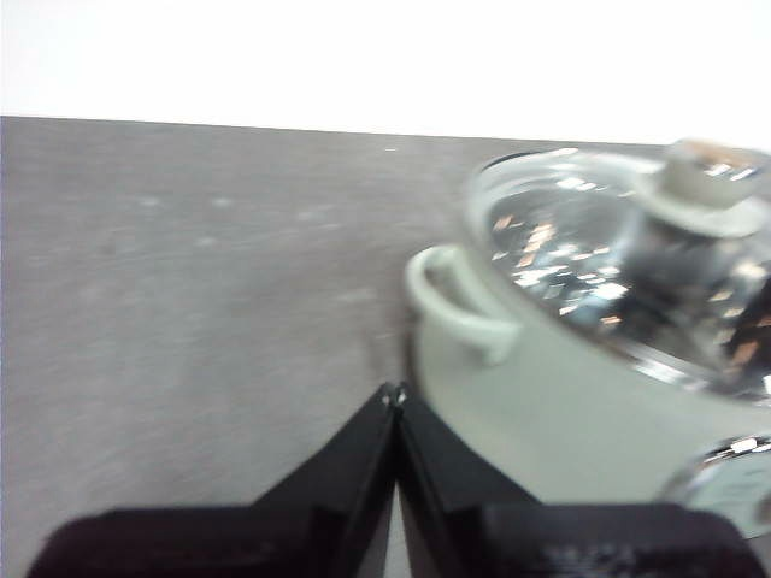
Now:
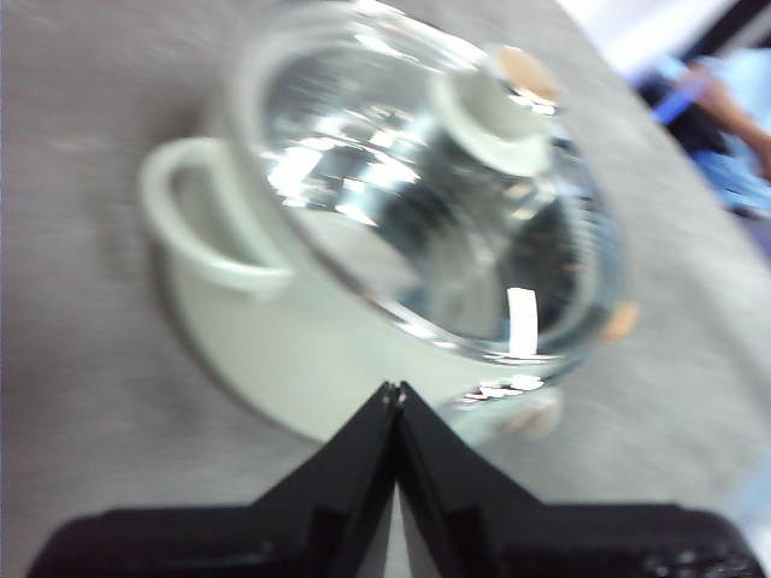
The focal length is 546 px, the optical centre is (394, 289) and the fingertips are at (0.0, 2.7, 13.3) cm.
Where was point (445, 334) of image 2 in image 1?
[691, 368]
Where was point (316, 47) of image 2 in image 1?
[524, 190]
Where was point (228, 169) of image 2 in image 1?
[465, 262]
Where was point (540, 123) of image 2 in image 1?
[742, 187]
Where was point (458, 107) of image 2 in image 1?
[659, 194]
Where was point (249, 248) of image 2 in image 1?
[483, 313]
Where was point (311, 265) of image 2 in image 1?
[537, 317]
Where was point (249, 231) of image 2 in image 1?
[482, 301]
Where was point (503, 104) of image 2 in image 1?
[700, 179]
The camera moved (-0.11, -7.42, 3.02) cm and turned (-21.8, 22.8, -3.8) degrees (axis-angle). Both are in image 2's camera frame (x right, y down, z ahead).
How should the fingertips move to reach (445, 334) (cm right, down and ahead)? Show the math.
In image 1: (691, 368)
Lens distortion: small
Corrected for the turn = (691, 368) rotated by (21.8, -22.8, 3.8) degrees = (451, 169)
Parallax in y = 169 - 334 = -165 px
Pixels from centre = 169 - 289 = -120 px
Depth = (focal length · move down - pixels from centre · move ahead) / parallax = (546 · (-7.42) - (-120) · 3.02) / (-165) = (-4051.32 - (-362.4)) / (-165) = -3688.92 / (-165) = 22.4 cm
Right of the camera = (x - centre x) · depth / focal length = (445 - 394) · 22.4 / 546 = 2.1 cm
Down from the camera = (y - centre y) · depth / focal length = (334 - 289) · 22.4 / 546 = 1.8 cm
From the fingertips = (right, down, depth) - fingertips = (2.1, 1.8, 22.4) - (0.0, 2.7, 13.3) = (2.1, -0.9, 9.1) cm
Is that point where the fingertips would close? no
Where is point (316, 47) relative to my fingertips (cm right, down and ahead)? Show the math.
In image 1: (524, 190)
Lens distortion: small
Corrected for the turn = (524, 190) rotated by (21.8, -22.8, 3.8) degrees = (319, -48)
Parallax in y = -48 - 47 = -95 px
Pixels from centre = -48 - 289 = -337 px
Depth = (focal length · move down - pixels from centre · move ahead) / parallax = (546 · (-7.42) - (-337) · 3.02) / (-95) = (-4051.32 - (-1017.74)) / (-95) = -3033.58 / (-95) = 31.9 cm
Right of the camera = (x - centre x) · depth / focal length = (316 - 394) · 31.9 / 546 = -4.6 cm
Down from the camera = (y - centre y) · depth / focal length = (47 - 289) · 31.9 / 546 = -14.1 cm
From the fingertips = (right, down, depth) - fingertips = (-4.6, -14.1, 31.9) - (0.0, 2.7, 13.3) = (-4.6, -16.8, 18.6) cm
Is that point where the fingertips would close? no
